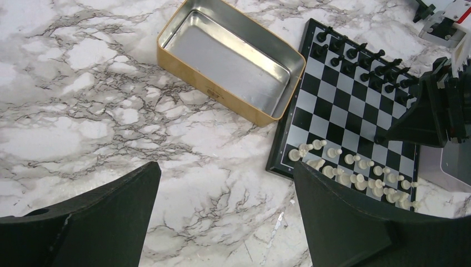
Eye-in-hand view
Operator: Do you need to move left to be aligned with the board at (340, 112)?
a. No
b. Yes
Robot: a
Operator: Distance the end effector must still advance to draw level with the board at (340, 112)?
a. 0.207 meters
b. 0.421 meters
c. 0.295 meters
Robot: a
